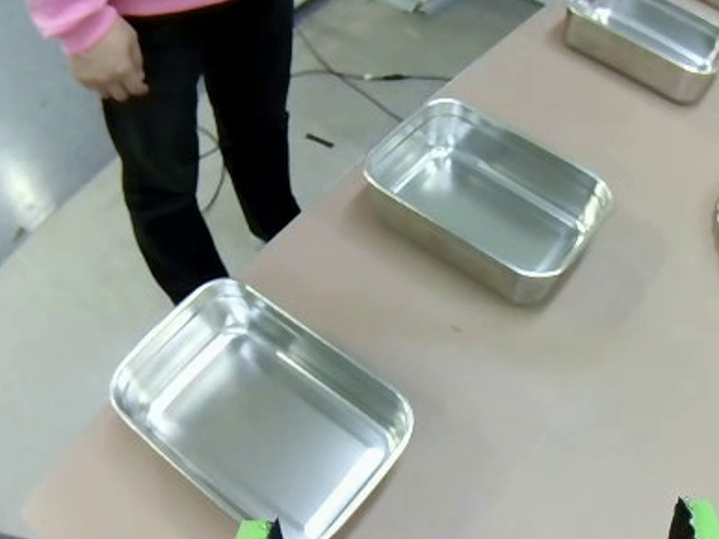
(1) Need depth of the spot at (x=556, y=112) from the camera. Round it. Write numbers in words.
Solution: Sixty-five centimetres
(2) In terms of depth, which comes first from the camera: the spot at (x=190, y=506) or the spot at (x=677, y=266)?
Solution: The spot at (x=190, y=506)
(3) The spot at (x=684, y=344) — depth? Round it. Write numbers in words.
Solution: Fifty centimetres
(4) Distance of the spot at (x=391, y=428) from camera < 30 centimetres? Yes or no?
Solution: No
(5) Which sits closer to the camera, the spot at (x=628, y=39) or the spot at (x=628, y=519), in this frame?
Solution: The spot at (x=628, y=519)
(6) How far apart, point to point, are the spot at (x=684, y=344) and the spot at (x=556, y=112)? Round it. Write numbers in words.
Solution: Twenty-eight centimetres
